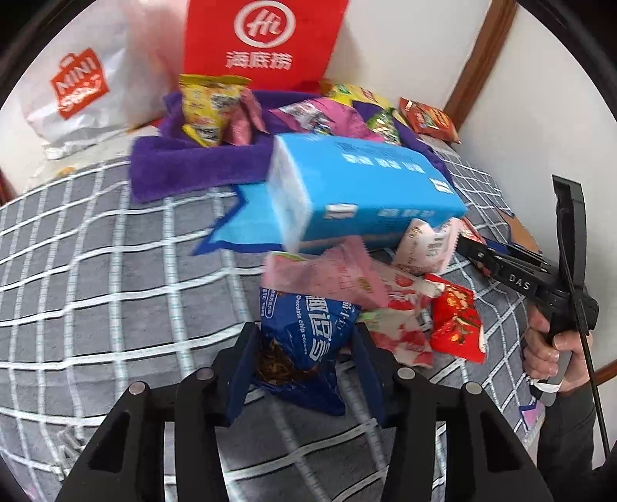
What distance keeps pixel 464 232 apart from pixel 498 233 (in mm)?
135

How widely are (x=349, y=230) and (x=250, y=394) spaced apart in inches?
4.48

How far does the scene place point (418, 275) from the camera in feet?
0.585

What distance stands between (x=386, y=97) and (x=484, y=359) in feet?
1.953

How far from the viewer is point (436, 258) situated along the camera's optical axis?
0.564 ft

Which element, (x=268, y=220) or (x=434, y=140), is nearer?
(x=268, y=220)

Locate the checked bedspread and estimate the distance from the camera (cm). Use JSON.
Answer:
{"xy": [116, 290], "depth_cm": 12.0}

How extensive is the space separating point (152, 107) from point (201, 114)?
18.3cm

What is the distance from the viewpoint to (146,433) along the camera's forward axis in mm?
45

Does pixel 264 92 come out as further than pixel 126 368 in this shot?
Yes

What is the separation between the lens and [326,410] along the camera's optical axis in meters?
0.106

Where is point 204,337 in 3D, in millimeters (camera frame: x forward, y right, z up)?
(123, -56, -39)

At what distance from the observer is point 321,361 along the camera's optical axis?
102 mm

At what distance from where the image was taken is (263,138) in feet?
0.811

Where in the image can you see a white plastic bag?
[77,89]

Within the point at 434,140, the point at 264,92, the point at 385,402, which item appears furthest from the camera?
the point at 434,140

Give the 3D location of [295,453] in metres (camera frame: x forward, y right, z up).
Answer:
(0.094, -0.005, -0.094)

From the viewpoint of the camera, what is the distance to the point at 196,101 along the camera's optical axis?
154 mm

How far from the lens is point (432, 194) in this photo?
0.159m
